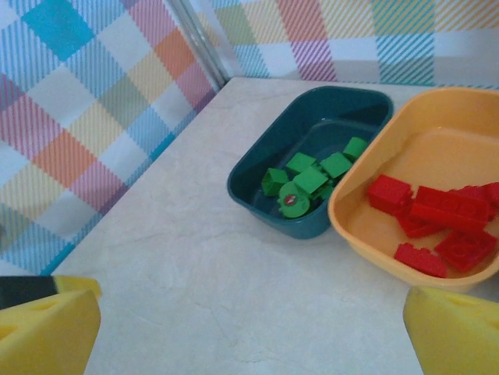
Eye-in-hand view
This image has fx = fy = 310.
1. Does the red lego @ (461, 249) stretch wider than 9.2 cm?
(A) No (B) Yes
A
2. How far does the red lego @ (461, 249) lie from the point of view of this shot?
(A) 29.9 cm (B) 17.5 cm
A
